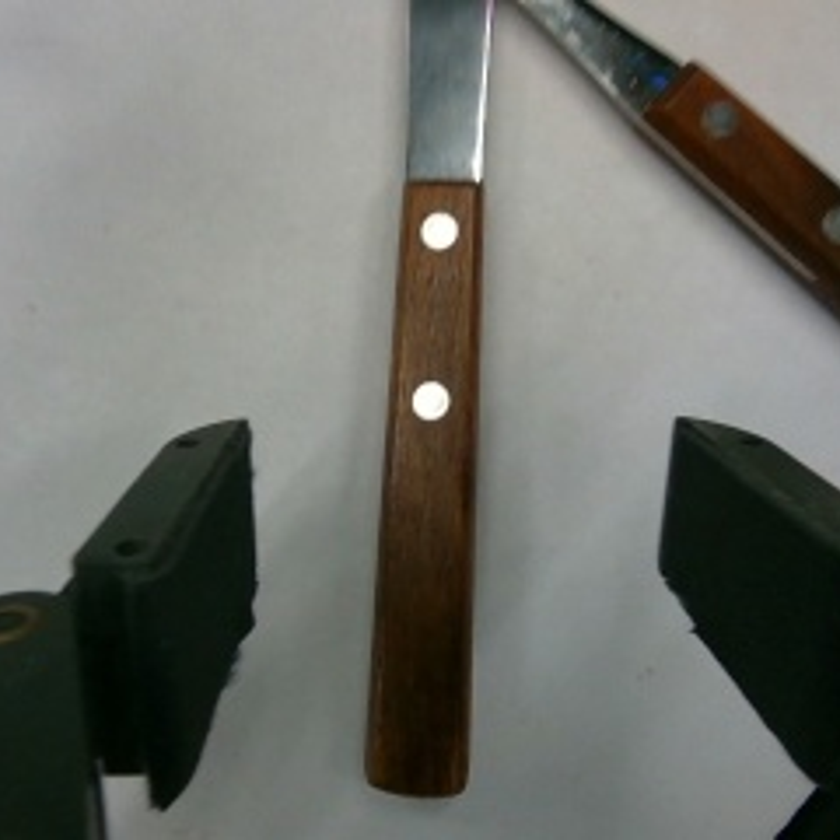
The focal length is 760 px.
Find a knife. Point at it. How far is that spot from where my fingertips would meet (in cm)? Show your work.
Where the fingertips would meet: pixel (463, 471), depth ~ 11.4 cm
Knife: pixel (428, 509), depth ~ 12.2 cm
Forward = object depth - fingertip depth = 12.2 - 11.4 = 0.8 cm
Right of the fingertips ~ -0.5 cm
Down from the fingertips ~ 0.7 cm
Distance = sqrt(forward**2 + right**2 + down**2) = sqrt(0.8**2 + (-0.5)**2 + 0.7**2) = 1.2 cm
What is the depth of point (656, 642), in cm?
12.9
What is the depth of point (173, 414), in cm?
12.9
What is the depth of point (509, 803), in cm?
12.6
